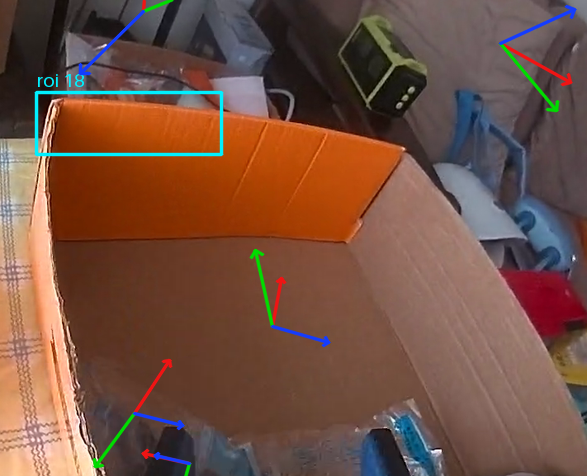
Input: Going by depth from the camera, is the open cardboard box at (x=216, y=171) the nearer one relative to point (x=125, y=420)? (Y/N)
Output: N
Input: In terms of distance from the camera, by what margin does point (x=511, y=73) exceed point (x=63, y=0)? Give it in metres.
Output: 0.310 meters
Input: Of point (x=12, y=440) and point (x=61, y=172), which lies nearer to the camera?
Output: point (x=12, y=440)
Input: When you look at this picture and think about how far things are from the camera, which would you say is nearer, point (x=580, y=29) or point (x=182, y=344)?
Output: point (x=182, y=344)
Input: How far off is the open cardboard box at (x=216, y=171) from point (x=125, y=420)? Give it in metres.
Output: 0.149 meters
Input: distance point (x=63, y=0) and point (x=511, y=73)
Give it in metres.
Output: 0.929 meters
